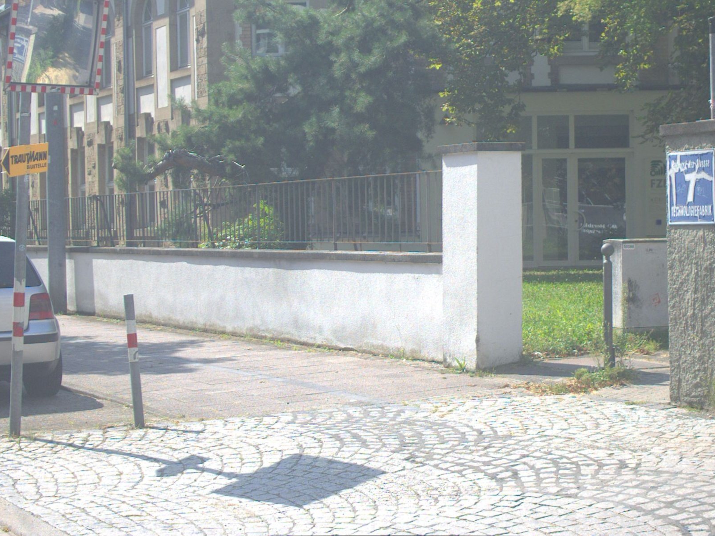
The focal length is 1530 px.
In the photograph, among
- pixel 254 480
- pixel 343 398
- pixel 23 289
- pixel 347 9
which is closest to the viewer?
pixel 254 480

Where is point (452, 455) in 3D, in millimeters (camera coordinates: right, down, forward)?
(567, 1118, 9177)

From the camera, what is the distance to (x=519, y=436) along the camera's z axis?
31.8 feet

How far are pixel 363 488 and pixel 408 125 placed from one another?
59.6 feet

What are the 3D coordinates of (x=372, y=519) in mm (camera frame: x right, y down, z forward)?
(73, 1262, 7746)

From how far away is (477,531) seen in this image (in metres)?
7.49

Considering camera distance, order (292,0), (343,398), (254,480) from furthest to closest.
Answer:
(292,0) > (343,398) > (254,480)

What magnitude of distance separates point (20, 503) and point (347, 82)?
1953 centimetres

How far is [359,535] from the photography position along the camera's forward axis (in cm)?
744

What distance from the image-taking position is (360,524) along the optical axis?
7.68 metres

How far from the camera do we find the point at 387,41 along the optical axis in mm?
26729

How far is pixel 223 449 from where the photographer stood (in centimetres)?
980

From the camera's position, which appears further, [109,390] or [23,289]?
[109,390]

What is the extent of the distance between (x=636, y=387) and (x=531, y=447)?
104 inches

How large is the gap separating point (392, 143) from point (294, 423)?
639 inches

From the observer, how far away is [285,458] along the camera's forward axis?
9.37 metres

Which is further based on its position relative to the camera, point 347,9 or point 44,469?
point 347,9

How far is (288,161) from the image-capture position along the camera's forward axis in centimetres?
2755

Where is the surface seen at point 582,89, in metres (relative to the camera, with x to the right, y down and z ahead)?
(5.00, -3.95, 33.97)

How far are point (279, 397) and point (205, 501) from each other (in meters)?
3.74

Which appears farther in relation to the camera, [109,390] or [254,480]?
[109,390]

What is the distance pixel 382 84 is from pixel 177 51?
11267 millimetres

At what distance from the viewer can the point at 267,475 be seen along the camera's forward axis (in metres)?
9.05
